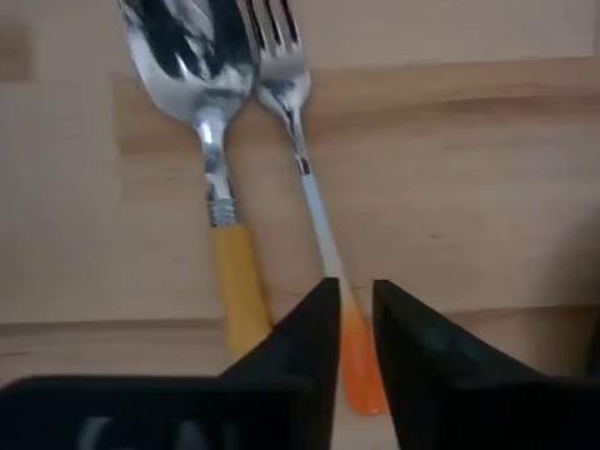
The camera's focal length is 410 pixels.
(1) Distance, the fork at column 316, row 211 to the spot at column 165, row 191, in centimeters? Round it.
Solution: I get 5 centimeters.
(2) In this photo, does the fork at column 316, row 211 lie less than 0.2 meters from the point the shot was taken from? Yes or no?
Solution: Yes
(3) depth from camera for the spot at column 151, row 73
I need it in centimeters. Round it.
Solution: Depth: 14 centimeters.
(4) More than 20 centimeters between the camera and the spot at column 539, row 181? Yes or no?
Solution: No
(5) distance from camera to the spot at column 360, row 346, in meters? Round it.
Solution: Its depth is about 0.15 meters.
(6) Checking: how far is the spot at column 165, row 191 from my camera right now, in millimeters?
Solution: Maybe 148 millimeters.
